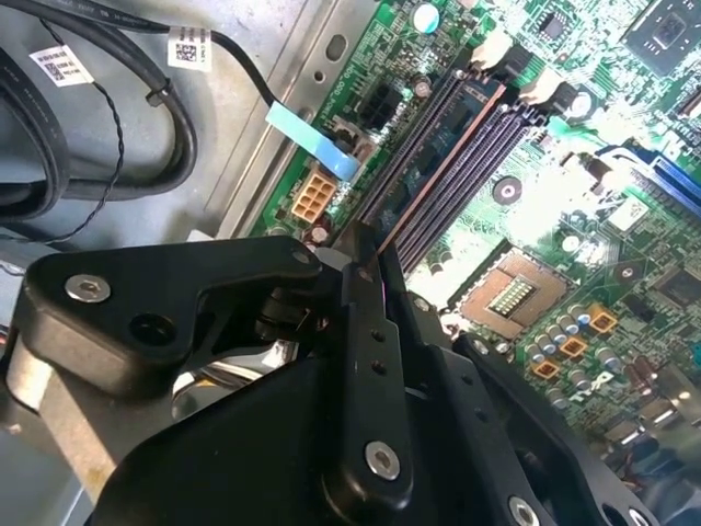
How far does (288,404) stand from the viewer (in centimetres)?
7.5

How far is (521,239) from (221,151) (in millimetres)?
132

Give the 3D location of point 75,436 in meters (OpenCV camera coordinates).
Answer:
(-0.041, 0.026, 0.064)

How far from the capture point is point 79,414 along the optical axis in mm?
63

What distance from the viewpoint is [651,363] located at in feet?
0.744

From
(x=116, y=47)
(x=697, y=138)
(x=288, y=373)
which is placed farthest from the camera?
(x=697, y=138)

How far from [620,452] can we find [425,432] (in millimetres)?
232

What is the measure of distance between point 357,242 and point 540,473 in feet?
0.257

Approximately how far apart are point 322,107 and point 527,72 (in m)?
0.070

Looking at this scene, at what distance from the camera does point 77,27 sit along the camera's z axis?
133 mm

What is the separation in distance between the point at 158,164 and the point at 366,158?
0.294ft

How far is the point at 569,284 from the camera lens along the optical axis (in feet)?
0.642

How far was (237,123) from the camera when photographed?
0.172 metres

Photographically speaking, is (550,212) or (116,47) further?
(550,212)

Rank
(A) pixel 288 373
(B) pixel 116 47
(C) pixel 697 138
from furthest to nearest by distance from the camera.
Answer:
1. (C) pixel 697 138
2. (B) pixel 116 47
3. (A) pixel 288 373

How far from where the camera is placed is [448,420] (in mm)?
79

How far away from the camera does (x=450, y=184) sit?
16.5cm

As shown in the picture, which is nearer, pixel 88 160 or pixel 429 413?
pixel 429 413

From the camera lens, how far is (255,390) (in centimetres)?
7.5

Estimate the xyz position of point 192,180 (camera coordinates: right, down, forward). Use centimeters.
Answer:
(-6.7, -3.5, 18.5)

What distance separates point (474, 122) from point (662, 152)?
79 millimetres

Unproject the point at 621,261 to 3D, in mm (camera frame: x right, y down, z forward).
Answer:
(122, 0, 193)

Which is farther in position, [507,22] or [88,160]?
[88,160]
